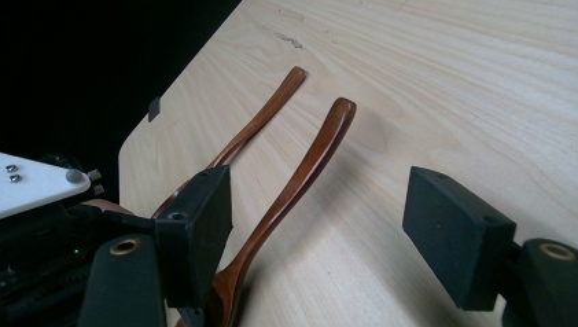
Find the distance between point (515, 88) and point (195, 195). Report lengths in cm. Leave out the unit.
14.7
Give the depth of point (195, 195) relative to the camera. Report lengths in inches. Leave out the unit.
3.2
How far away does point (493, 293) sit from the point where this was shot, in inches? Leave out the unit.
2.7
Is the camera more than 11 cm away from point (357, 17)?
Yes
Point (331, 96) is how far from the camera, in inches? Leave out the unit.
8.3
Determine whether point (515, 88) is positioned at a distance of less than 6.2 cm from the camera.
No
